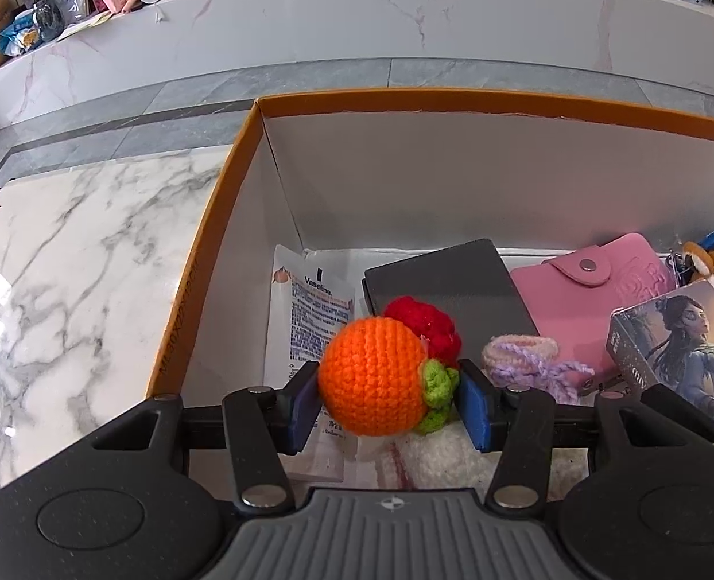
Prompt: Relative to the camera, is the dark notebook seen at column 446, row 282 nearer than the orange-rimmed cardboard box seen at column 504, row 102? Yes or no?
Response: no

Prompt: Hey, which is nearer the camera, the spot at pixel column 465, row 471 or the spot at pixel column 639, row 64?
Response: Between the spot at pixel column 465, row 471 and the spot at pixel column 639, row 64, the one closer to the camera is the spot at pixel column 465, row 471.

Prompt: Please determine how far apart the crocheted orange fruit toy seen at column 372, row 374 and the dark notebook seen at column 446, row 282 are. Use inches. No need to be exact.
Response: The actual distance between the crocheted orange fruit toy seen at column 372, row 374 and the dark notebook seen at column 446, row 282 is close to 4 inches.

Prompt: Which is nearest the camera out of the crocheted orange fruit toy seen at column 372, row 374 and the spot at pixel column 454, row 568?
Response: Of the crocheted orange fruit toy seen at column 372, row 374 and the spot at pixel column 454, row 568, the lower depth value goes to the spot at pixel column 454, row 568.

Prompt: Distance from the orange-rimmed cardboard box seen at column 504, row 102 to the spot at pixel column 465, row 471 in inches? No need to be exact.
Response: Between the spot at pixel column 465, row 471 and the orange-rimmed cardboard box seen at column 504, row 102, the distance is 6 inches.

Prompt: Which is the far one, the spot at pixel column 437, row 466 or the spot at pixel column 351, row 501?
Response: Checking the spot at pixel column 437, row 466 against the spot at pixel column 351, row 501, the farther from the camera turns out to be the spot at pixel column 437, row 466.

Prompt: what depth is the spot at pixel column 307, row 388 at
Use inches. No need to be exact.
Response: The spot at pixel column 307, row 388 appears at a camera distance of 5 inches.

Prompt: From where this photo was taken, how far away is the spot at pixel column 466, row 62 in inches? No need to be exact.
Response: Seen from the camera, the spot at pixel column 466, row 62 lies at a depth of 43 inches.

